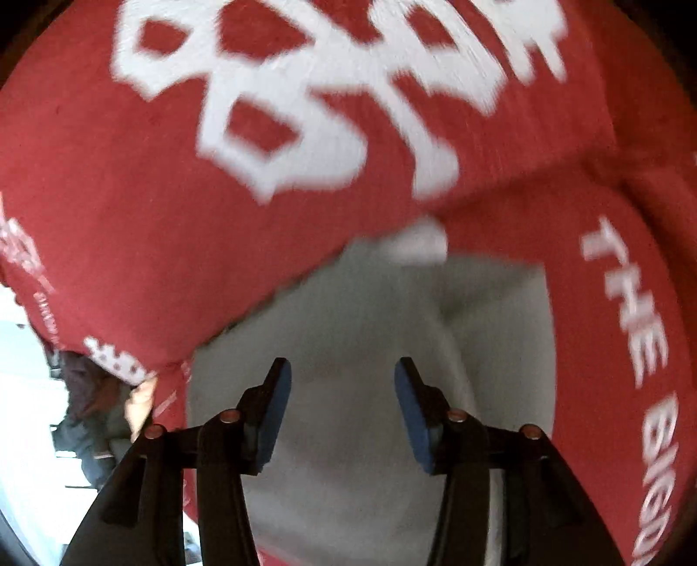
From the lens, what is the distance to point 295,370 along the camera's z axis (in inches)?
8.83

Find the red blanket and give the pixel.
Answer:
[109,218]

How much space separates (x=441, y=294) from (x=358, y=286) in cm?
5.8

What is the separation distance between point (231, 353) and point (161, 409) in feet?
1.776

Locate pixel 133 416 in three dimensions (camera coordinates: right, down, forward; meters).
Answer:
(-0.721, 0.415, 0.647)

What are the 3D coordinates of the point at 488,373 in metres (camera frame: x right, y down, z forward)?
(0.074, 0.039, 0.118)

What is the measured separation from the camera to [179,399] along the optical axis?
50.7 cm

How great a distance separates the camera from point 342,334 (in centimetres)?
19.2

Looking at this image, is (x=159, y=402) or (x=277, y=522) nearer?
(x=277, y=522)

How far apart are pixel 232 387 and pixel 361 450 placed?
0.182m

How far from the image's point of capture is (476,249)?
0.154 metres

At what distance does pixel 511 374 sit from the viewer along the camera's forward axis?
110 mm

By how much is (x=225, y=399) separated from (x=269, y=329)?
131 mm

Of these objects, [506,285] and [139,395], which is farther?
[139,395]

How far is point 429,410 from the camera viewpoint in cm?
8.1

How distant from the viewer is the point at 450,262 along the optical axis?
163 mm

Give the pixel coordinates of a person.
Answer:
[87, 405]

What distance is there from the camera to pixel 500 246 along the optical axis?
0.473 feet

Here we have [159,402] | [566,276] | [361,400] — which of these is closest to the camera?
[566,276]
